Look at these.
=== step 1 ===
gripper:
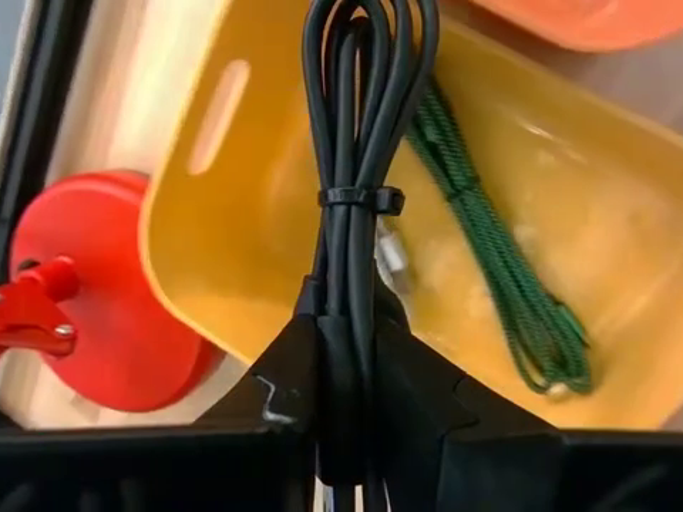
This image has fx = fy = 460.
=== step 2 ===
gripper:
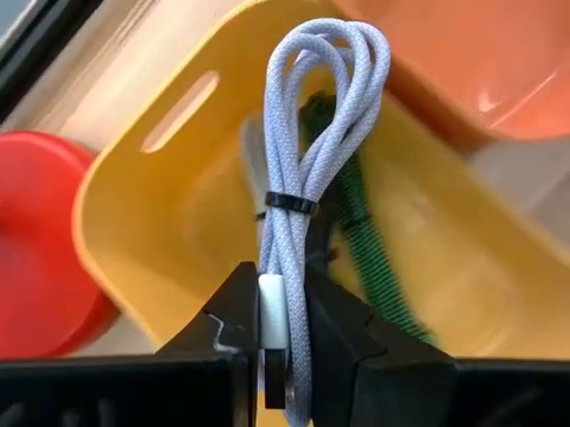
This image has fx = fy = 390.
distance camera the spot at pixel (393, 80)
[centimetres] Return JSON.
{"answer_cm": 15.6}

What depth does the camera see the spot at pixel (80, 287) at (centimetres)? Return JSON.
{"answer_cm": 20.6}

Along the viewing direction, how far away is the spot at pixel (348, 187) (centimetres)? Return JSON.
{"answer_cm": 20.2}

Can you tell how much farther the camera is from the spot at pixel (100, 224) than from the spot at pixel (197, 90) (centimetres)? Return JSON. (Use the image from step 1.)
{"answer_cm": 8.3}

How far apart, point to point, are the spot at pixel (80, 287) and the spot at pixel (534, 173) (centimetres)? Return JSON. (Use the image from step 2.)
{"answer_cm": 25.0}

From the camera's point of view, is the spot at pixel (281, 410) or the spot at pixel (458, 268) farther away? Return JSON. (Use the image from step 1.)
{"answer": "spot at pixel (458, 268)"}

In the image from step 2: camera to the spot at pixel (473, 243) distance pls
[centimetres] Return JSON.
{"answer_cm": 20.3}

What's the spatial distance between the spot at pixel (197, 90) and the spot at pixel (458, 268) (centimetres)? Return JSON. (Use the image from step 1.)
{"answer_cm": 13.7}

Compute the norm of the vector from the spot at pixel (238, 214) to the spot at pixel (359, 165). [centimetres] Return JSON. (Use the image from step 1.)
{"answer_cm": 13.1}

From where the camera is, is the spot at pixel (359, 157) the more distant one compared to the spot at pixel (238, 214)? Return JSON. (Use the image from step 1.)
{"answer": false}

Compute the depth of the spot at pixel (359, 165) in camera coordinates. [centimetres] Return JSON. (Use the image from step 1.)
{"answer_cm": 9.9}

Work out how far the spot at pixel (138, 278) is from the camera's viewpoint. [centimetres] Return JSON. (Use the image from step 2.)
{"answer_cm": 16.4}

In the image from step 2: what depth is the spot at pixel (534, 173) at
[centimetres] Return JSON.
{"answer_cm": 20.7}

